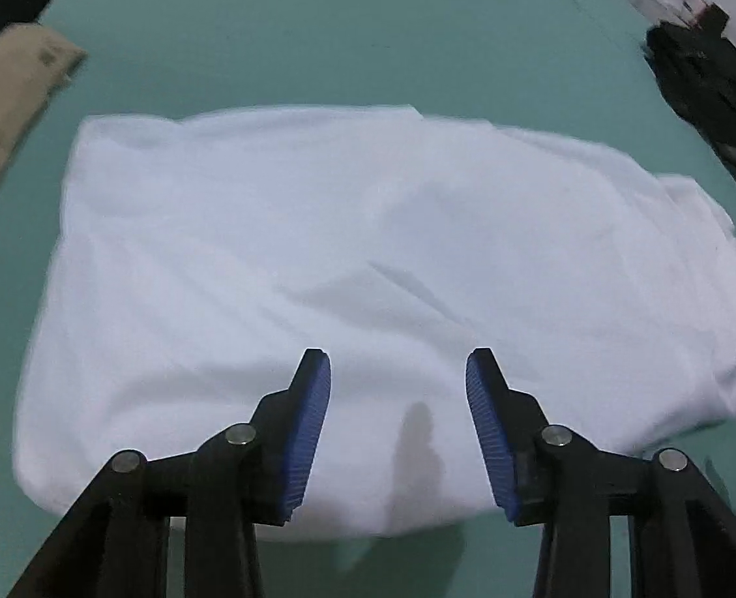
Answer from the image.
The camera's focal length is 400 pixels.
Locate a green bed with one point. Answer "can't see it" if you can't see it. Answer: (x=337, y=10)
